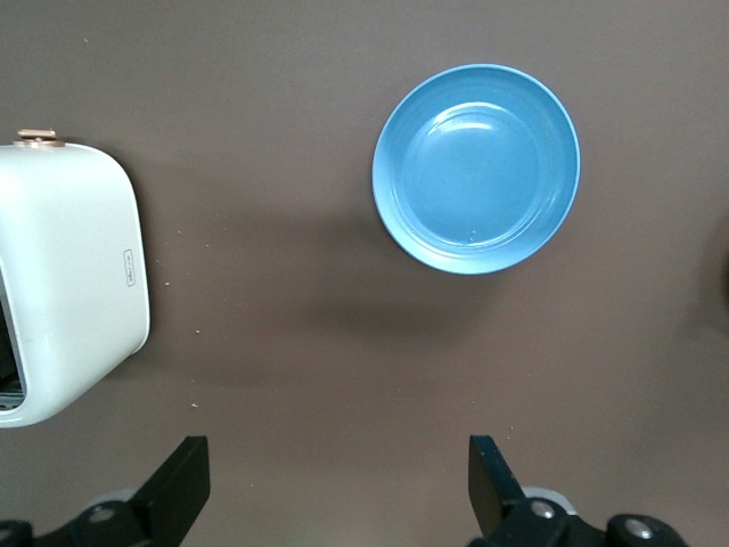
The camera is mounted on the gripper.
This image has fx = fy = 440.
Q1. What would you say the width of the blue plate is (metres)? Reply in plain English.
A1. The estimated width of the blue plate is 0.197 m.

